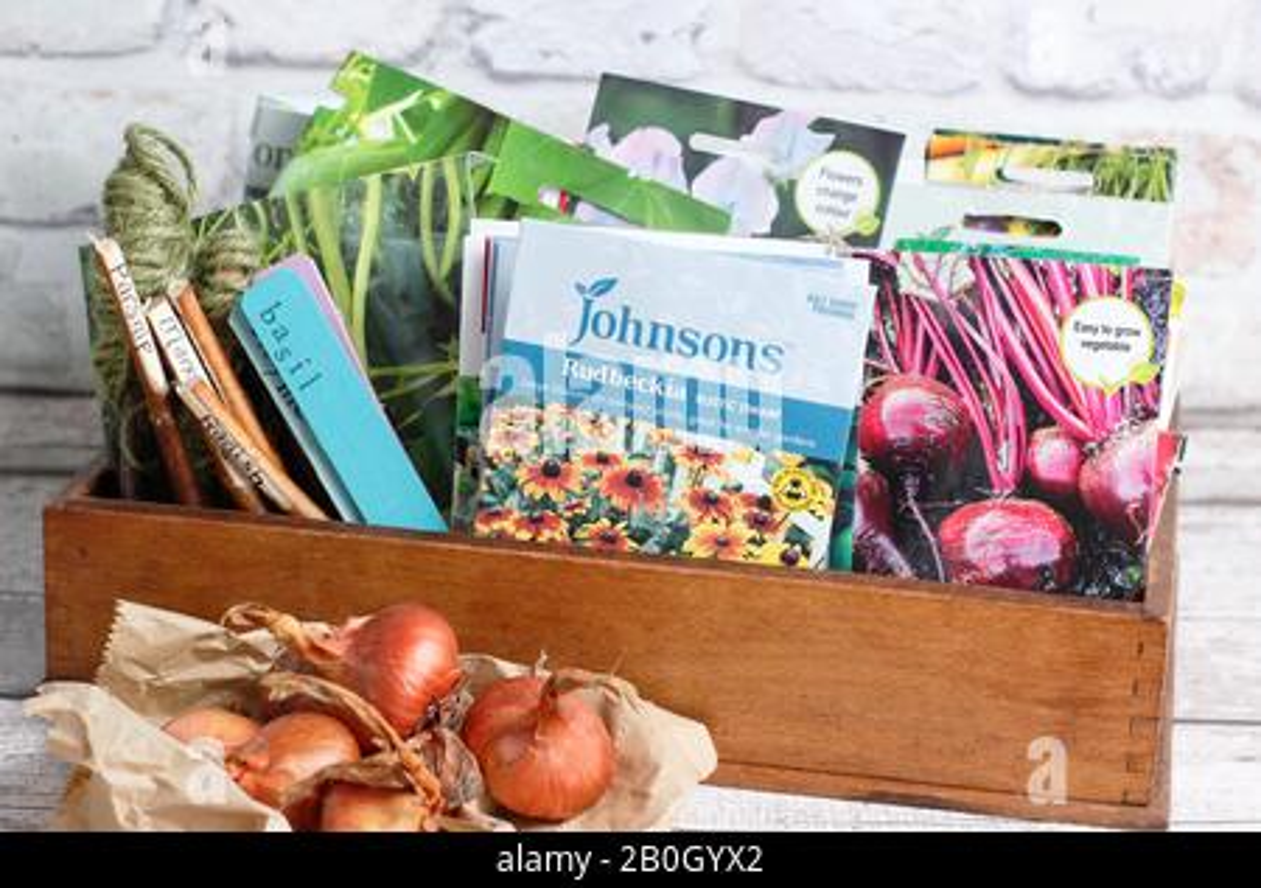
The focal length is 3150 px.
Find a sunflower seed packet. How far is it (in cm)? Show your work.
Location: (671, 396)
Opposite edges: (483, 413), (858, 387)
Span in pixels = √((858 − 483)² + (413 − 387)²) = 376 px
True span ≈ 10.8 cm
Depth = focal length × true span ÷ span in pixels = 3150 × 10.8 ÷ 376 = 90.5 cm
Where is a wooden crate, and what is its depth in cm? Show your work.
Location: (701, 648)
Opposite edges: (46, 539), (1164, 724)
Span in pixels = √((1164 − 46)² + (724 − 539)²) = 1133 px
True span ≈ 32.1 cm
Depth = focal length × true span ÷ span in pixels = 3150 × 32.1 ÷ 1133 = 89.2 cm
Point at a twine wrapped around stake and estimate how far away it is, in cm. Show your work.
Location: (155, 264)
Opposite edges: (133, 491), (172, 141)
Span in pixels = √((172 − 133)² + (491 − 141)²) = 352 px
True span ≈ 10.5 cm
Depth = focal length × true span ÷ span in pixels = 3150 × 10.5 ÷ 352 = 94.0 cm
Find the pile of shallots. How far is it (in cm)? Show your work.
Location: (402, 729)
Opposite edges: (183, 712), (615, 757)
Span in pixels = √((615 − 183)² + (757 − 712)²) = 434 px
True span ≈ 11.8 cm
Depth = focal length × true span ÷ span in pixels = 3150 × 11.8 ÷ 434 = 85.6 cm
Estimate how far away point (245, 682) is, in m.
0.89
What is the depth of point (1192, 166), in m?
1.11
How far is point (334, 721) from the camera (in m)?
0.85
